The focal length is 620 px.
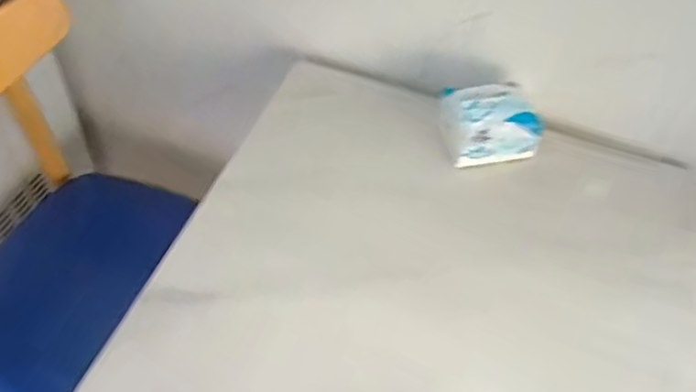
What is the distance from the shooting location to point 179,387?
659 millimetres

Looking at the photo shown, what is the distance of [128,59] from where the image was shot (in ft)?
4.073

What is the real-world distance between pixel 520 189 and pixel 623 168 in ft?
0.491

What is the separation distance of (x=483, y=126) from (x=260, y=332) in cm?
38.7

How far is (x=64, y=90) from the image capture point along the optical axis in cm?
116.5

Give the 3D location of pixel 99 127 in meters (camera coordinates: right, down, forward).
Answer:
(-0.519, -0.142, 1.303)

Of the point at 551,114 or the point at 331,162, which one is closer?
the point at 331,162

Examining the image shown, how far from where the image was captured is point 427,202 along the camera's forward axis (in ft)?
2.926

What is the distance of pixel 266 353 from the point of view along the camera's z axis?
0.617m

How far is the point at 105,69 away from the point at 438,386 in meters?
0.922

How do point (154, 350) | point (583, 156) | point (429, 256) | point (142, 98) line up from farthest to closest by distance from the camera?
point (142, 98)
point (583, 156)
point (429, 256)
point (154, 350)

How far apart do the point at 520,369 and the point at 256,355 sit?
318 millimetres

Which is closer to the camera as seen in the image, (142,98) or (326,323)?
(326,323)

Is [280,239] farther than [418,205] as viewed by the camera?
No

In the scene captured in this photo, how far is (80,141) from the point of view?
49.57 inches

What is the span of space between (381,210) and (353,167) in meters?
0.071

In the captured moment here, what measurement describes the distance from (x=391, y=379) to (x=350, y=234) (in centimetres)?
21.3

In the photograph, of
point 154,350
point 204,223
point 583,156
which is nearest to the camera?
point 154,350

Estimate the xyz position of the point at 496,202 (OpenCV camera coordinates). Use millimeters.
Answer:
(220, 10, 922)

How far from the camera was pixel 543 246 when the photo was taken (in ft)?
2.904

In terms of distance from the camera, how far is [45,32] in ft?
2.985

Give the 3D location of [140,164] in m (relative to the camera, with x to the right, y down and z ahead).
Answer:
(-0.457, -0.070, 1.375)

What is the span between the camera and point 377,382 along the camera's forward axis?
2.145ft
